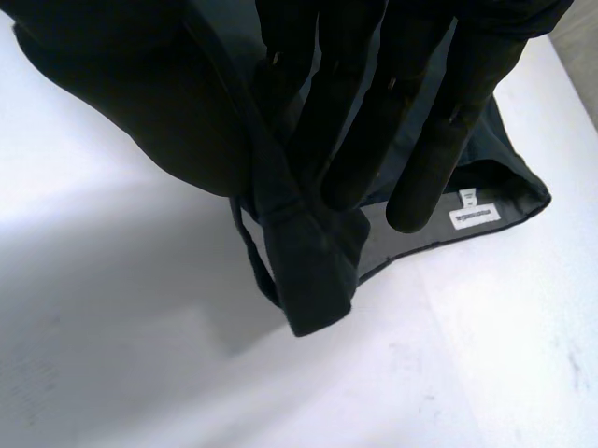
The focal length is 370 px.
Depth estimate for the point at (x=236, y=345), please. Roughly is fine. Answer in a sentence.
It's roughly 19 centimeters from the lens.
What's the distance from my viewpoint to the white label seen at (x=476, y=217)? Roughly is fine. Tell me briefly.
32 centimeters, roughly.
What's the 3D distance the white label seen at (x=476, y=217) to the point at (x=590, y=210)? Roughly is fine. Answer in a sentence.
The distance is about 27 centimeters.
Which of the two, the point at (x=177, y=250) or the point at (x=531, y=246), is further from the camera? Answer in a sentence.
I think the point at (x=531, y=246).
